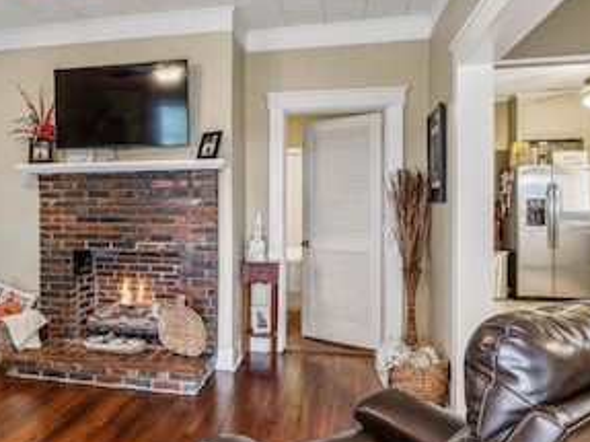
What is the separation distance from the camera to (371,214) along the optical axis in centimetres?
468

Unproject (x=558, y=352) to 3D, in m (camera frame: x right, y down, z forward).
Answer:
(0.49, 0.26, 1.24)

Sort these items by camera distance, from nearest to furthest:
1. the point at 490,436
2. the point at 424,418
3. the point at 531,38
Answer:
1. the point at 490,436
2. the point at 424,418
3. the point at 531,38

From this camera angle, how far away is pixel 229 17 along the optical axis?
13.2 ft

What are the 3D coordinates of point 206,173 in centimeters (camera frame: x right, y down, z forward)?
(-66, -34, 409)

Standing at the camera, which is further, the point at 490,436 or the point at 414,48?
the point at 414,48

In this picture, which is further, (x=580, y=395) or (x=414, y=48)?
(x=414, y=48)

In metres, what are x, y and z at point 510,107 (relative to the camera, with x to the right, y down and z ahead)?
(2.52, -1.38, 7.62)

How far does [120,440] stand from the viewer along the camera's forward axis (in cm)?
283

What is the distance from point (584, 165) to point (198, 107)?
4896 millimetres

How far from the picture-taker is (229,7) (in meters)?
3.98

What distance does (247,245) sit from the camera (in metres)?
4.45

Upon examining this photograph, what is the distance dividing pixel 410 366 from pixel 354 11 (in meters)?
2.45

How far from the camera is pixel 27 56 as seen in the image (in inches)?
166

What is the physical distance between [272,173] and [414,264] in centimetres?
125

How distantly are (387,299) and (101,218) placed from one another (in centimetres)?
226

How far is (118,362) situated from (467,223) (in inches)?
91.3

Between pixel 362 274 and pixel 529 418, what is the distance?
11.8 feet

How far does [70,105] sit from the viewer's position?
4.04m

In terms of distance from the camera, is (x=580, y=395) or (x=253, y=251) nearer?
(x=580, y=395)

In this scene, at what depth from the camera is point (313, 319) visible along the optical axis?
502 centimetres

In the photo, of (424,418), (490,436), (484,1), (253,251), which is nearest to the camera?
(490,436)

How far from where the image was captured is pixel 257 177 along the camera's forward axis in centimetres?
460
